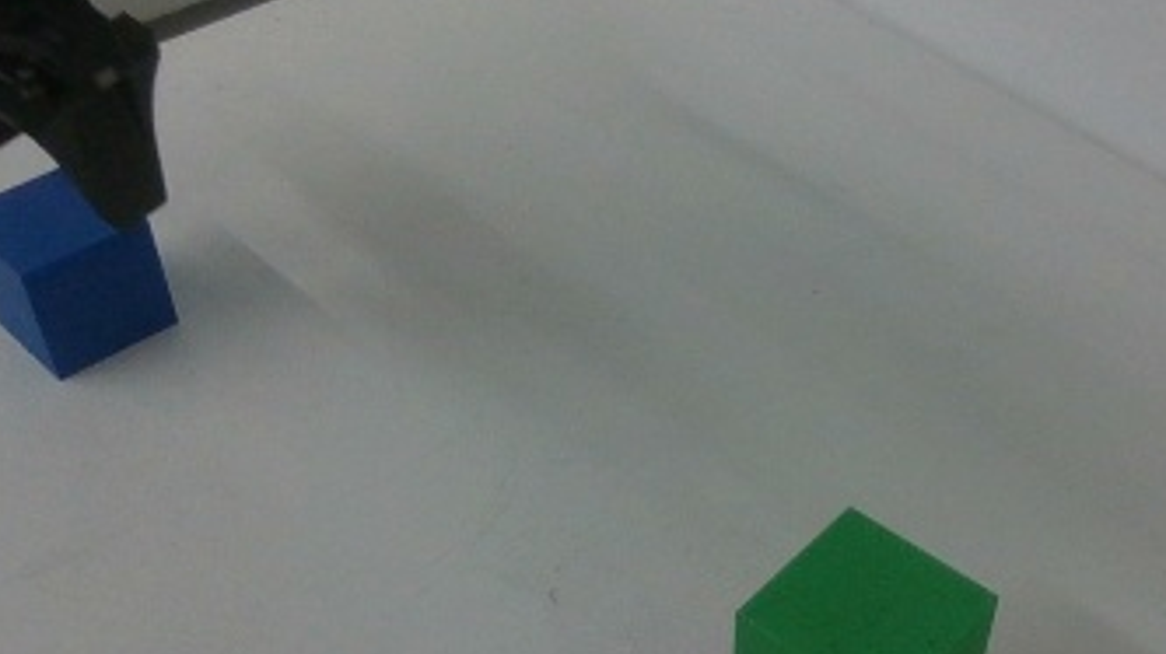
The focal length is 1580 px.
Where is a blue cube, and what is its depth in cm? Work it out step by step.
Position in the image: (64, 271)
Edge pixels: (28, 184), (113, 353)
Apparent span = sqrt((113 - 28)^2 + (353 - 184)^2) = 189 px
True span ≈ 7.0 cm
Distance from the camera = focal length * true span / apparent span = 1580 * 7.0 / 189 = 58.5 cm
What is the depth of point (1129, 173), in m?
0.724
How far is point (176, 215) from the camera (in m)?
0.668
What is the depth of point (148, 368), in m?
0.606
